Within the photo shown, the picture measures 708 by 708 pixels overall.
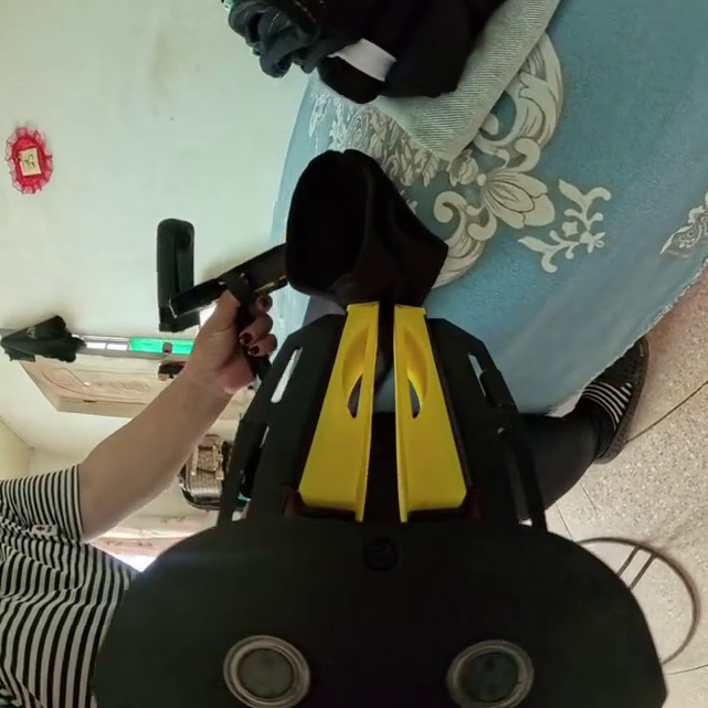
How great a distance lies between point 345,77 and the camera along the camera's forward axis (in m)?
0.14

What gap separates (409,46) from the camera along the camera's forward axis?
11.5 cm

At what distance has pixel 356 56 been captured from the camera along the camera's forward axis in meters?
0.13

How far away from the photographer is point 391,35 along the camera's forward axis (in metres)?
0.11

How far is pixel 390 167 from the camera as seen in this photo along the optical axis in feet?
0.90
